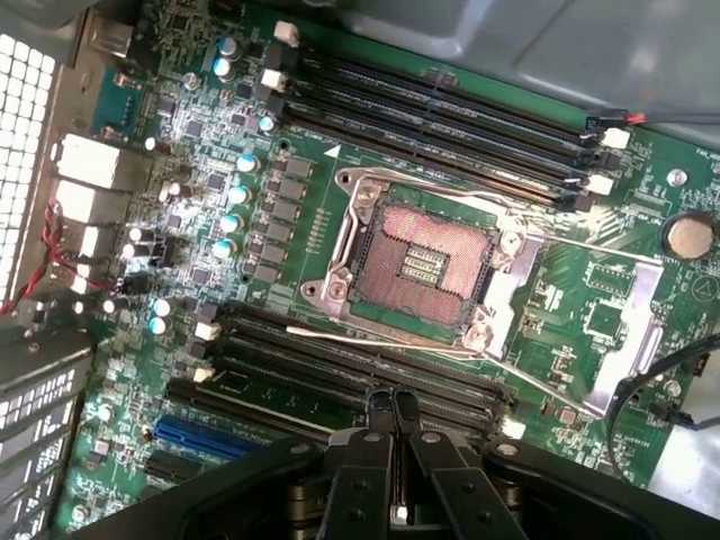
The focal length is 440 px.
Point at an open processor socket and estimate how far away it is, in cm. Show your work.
Pixel: (422, 264)
Opposite edges: (338, 236), (515, 290)
Apparent span = √((515 − 338)² + (290 − 236)²) = 185 px
Real span ≈ 8.5 cm
Depth = focal length × real span / apparent span = 440 × 8.5 / 185 = 20.2 cm
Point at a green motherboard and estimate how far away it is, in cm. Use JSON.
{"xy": [585, 326], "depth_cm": 21.1}
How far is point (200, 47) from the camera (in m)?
0.205
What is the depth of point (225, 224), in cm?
20.5
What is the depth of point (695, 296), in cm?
20.7
